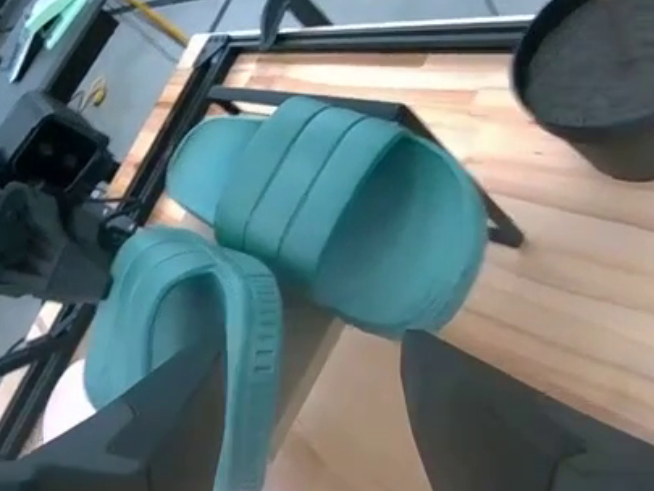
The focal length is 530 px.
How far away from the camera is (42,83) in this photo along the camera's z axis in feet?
3.126

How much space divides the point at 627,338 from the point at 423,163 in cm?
19.1

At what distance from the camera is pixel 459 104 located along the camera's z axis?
1.677 ft

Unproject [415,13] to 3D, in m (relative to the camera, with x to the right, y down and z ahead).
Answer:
(0.338, -0.900, 2.103)

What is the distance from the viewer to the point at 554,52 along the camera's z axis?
0.353 metres

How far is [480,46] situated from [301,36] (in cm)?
28.3

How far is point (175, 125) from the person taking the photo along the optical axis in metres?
0.830

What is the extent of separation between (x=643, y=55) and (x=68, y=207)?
1.172ft

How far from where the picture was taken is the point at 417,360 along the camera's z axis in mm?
99

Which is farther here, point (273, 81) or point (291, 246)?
point (273, 81)

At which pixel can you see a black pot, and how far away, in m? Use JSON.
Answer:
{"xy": [638, 68], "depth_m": 0.321}

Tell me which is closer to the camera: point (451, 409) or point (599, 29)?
point (451, 409)

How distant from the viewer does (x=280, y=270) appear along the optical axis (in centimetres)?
26.4

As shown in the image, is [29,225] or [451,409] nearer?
[451,409]

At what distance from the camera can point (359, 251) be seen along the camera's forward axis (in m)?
0.260

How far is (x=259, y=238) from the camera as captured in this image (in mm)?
267

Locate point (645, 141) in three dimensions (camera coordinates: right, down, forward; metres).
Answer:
(0.180, -0.059, 0.319)

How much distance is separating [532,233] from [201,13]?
3719mm
